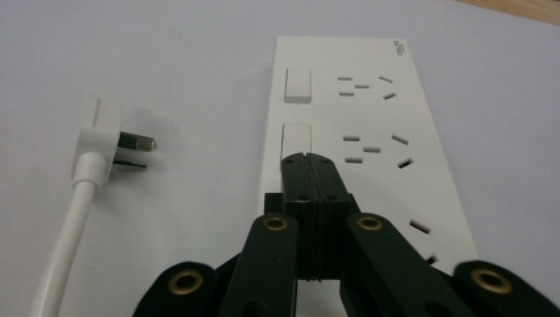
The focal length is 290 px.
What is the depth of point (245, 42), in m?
0.225
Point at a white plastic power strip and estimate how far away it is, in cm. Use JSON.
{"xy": [350, 126], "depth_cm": 14.2}
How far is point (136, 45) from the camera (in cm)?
22.6
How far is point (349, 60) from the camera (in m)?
0.172
